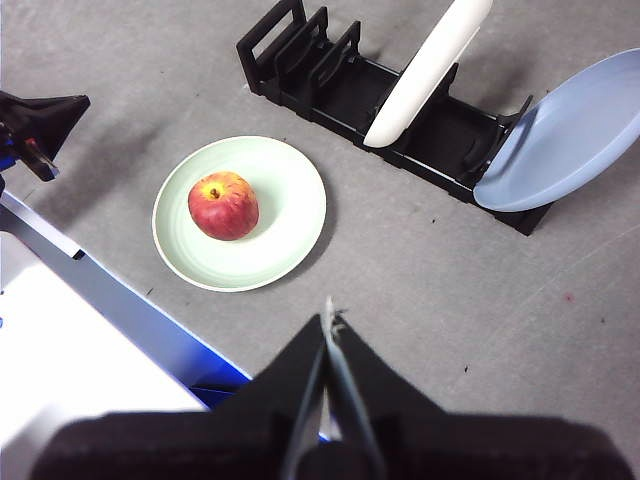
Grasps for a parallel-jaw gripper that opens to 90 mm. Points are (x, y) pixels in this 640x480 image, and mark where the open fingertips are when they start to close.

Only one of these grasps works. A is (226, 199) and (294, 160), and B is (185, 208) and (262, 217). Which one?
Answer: B

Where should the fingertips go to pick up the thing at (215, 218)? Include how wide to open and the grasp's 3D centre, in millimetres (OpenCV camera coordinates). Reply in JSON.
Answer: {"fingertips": [[188, 229], [261, 189]], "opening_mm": 90, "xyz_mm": [-113, -33, 498]}

